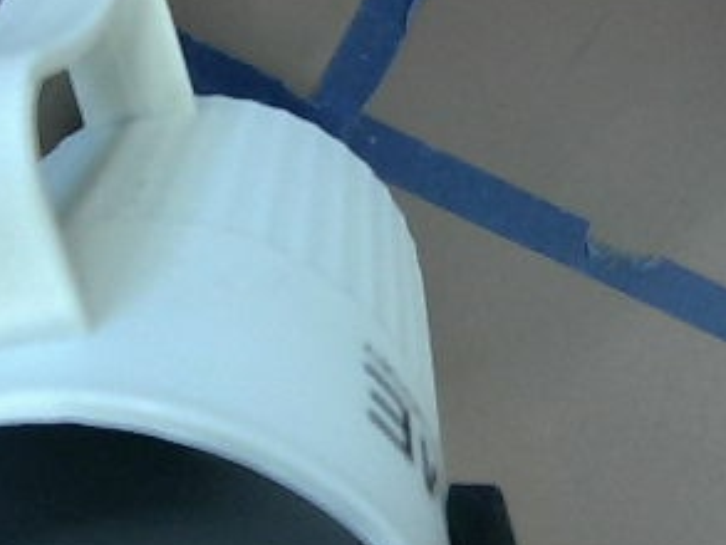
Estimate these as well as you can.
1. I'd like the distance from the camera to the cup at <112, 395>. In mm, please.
Approximately 111 millimetres.
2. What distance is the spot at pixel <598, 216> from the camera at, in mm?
Approximately 215 millimetres.
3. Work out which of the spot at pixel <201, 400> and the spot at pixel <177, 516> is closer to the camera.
The spot at pixel <201, 400>.
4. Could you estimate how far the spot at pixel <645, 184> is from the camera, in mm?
Approximately 213 millimetres.
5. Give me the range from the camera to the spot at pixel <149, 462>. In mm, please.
Approximately 205 millimetres.
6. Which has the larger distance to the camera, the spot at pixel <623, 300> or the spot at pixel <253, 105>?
The spot at pixel <623, 300>.
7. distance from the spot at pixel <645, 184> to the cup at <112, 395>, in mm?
Approximately 130 millimetres.
